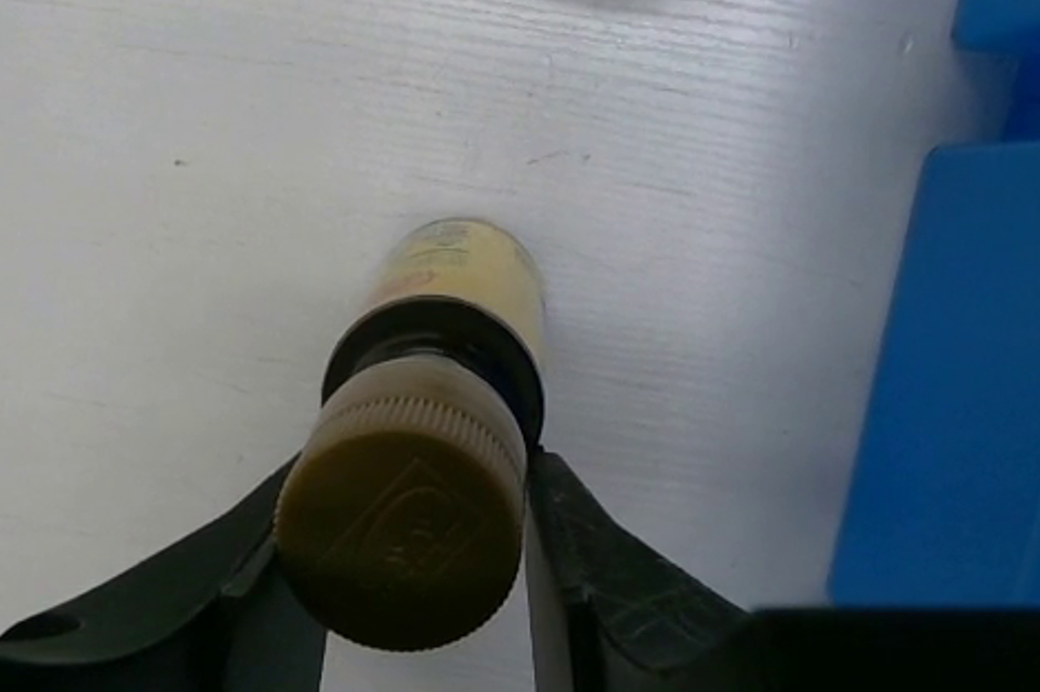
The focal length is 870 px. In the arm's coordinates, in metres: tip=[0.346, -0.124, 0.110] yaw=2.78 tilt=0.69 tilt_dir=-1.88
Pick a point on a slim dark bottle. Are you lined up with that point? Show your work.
Slim dark bottle: pixel (437, 307)
Spot straight below the gripper: (430, 469)
Error right in the picture: about 0.001 m
Error up in the picture: about 0.027 m
Picture right, in the arm's axes = (cos(yaw), sin(yaw)) = (cos(2.78), sin(2.78)) = (-0.935, 0.354)
Picture up, in the arm's axes = (-sin(yaw), cos(yaw)) = (-0.354, -0.935)
Move = error right * picture right + error up * picture up = 0.001 * (-0.935, 0.354) + 0.027 * (-0.354, -0.935) = (-0.010, -0.025) m
Goal = tip + move = (0.346, -0.124) + (-0.010, -0.025) = (0.336, -0.149) m
Length of the move = sqrt((-0.010)^2 + (-0.025)^2) = 0.027 m
Lined up (within 0.02 m)? 0.027 >= 0.02, so no
